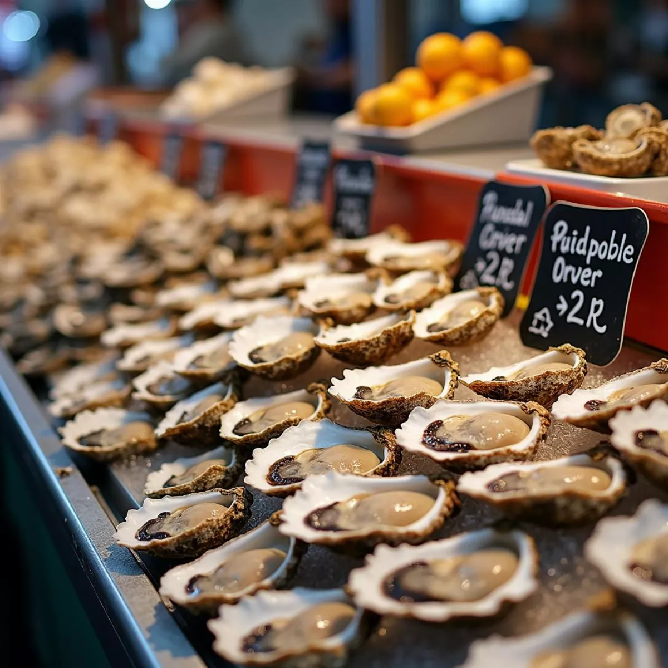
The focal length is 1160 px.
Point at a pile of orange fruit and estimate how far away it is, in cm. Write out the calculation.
Location: (443, 79)
Endpoints: (357, 113), (523, 49)
Size in the image = √((523 - 357)² + (113 - 49)²) = 178 px
True size ≈ 25.7 cm
Depth = focal length · true size / size in the image = 1160 · 25.7 / 178 = 167.5 cm
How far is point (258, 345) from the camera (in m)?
1.331
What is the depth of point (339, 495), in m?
1.076
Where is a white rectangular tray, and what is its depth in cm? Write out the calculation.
Location: (460, 121)
Endpoints: (338, 131), (538, 103)
Size in the image = √((538 - 338)² + (131 - 103)²) = 202 px
True size ≈ 28.8 cm
Depth = focal length · true size / size in the image = 1160 · 28.8 / 202 = 165.4 cm
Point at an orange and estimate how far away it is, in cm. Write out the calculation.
Location: (440, 55)
Endpoints: (426, 74), (454, 35)
Size in the image = √((454 - 426)² + (74 - 35)²) = 48 px
True size ≈ 6.9 cm
Depth = focal length · true size / size in the image = 1160 · 6.9 / 48 = 166.8 cm
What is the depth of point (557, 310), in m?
1.256
